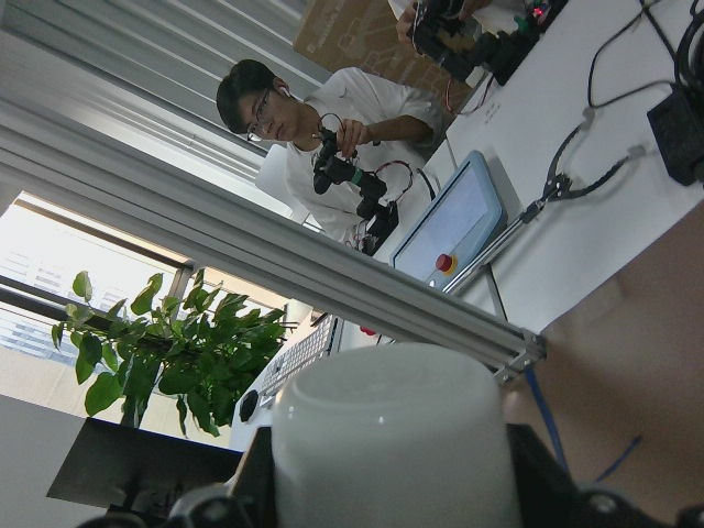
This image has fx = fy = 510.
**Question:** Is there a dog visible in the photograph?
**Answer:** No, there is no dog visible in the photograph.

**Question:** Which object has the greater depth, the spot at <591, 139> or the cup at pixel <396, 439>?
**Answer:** The spot at <591, 139>.

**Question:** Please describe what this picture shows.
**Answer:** The picture, taken at a tilted angle, shows a person in a white shirt and glasses handling a small black robotic arm at a white table, with a leafy green plant, a metal beam and a white rounded object in the foreground.

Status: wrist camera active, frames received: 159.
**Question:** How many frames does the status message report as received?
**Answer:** The status message reports 159 frames received.

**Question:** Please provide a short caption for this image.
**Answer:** Tilted view of a robotics workspace

